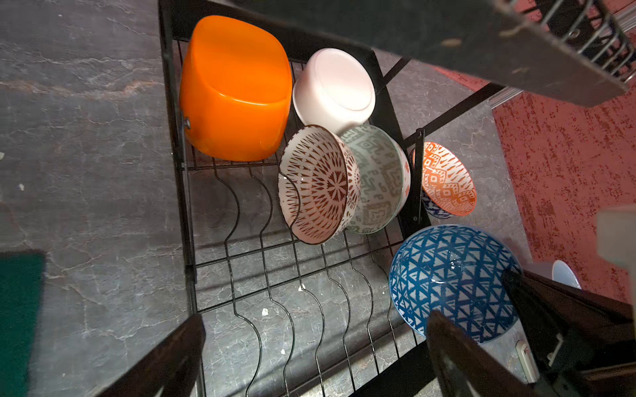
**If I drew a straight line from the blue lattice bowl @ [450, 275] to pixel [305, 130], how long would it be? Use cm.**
21.8

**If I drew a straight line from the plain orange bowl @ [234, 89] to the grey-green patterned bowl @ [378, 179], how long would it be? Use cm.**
19.7

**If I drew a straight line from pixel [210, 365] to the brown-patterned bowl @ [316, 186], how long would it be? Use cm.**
20.1

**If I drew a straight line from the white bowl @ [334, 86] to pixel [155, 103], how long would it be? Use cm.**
20.4

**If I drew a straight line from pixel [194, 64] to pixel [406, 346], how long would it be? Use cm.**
37.9

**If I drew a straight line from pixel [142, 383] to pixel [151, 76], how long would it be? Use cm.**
29.6

